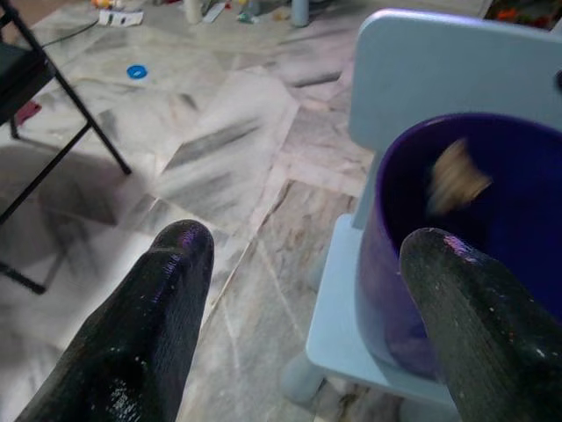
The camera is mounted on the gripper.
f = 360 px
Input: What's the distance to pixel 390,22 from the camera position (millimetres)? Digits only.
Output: 428
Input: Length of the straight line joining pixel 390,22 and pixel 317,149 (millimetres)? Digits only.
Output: 739
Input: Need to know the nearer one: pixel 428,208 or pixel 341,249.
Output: pixel 428,208
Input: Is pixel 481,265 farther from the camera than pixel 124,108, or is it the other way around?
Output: pixel 124,108
